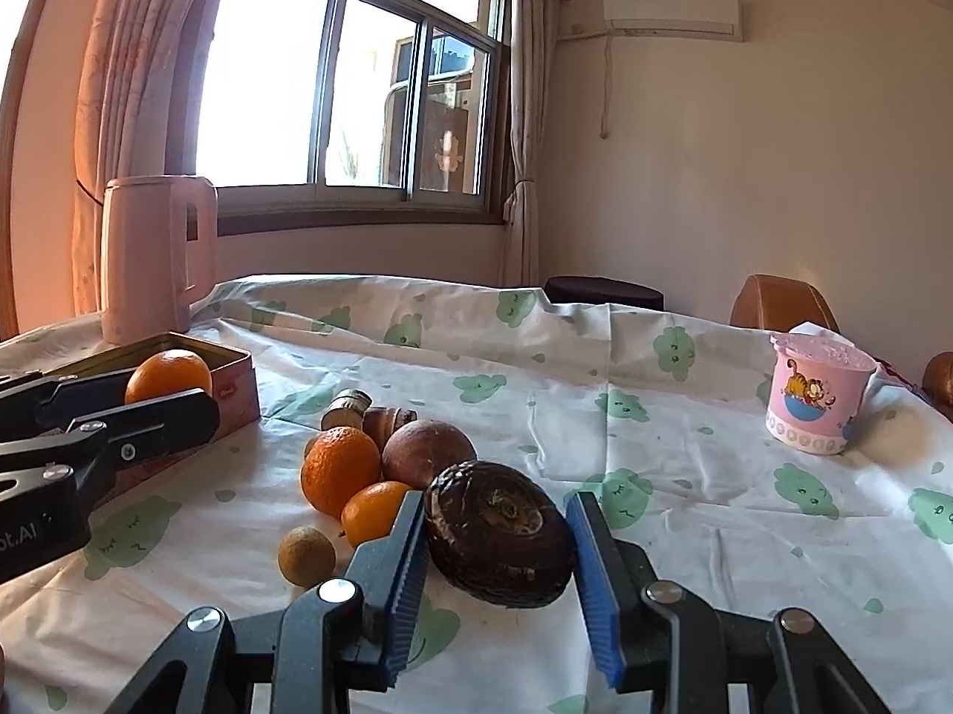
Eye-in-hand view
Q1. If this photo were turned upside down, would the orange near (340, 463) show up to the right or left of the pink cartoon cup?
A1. Right.

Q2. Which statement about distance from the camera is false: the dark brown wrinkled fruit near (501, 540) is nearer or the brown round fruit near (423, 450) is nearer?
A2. The brown round fruit is nearer.

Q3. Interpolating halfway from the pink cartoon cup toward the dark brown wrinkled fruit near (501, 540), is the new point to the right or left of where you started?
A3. Left.

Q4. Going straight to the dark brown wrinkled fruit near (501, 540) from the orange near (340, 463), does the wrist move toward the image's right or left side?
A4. Right.

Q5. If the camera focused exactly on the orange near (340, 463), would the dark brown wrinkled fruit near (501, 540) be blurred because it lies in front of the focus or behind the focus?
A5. In front of the focus.

